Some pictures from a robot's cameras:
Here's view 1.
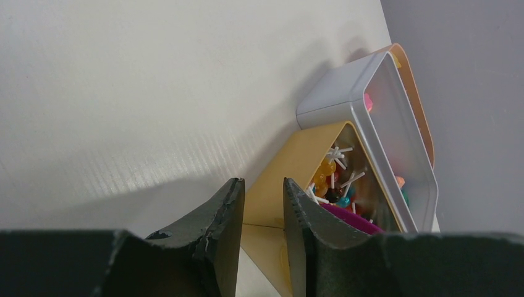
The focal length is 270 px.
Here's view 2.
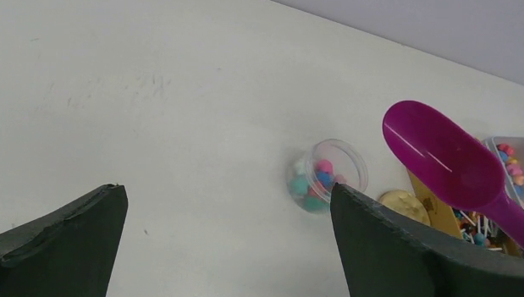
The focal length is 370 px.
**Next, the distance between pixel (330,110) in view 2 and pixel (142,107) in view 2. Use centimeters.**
It comes to 28.6 cm.

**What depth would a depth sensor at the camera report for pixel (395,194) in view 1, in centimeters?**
Estimated at 24.5 cm.

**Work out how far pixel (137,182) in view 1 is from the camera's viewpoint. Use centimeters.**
Close to 14.0 cm.

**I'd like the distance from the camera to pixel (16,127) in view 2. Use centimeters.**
I'd estimate 39.6 cm.

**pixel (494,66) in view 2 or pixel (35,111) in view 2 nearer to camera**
Going with pixel (35,111) in view 2.

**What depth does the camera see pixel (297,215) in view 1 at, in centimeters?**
Depth: 9.1 cm.

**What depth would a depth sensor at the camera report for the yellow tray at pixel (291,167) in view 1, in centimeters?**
Depth: 19.2 cm.

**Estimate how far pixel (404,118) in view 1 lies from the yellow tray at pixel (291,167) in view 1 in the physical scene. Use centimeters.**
I'd say 17.9 cm.

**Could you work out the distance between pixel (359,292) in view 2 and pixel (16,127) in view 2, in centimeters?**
Straight line: 42.3 cm.

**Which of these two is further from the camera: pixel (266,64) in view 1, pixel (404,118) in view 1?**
Looks like pixel (404,118) in view 1.

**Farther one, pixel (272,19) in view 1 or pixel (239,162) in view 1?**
Pixel (272,19) in view 1 sits farther back.

